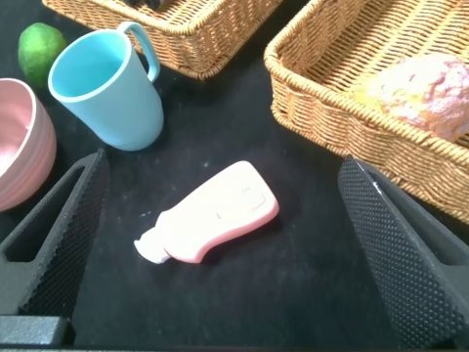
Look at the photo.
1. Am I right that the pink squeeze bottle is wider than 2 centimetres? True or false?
true
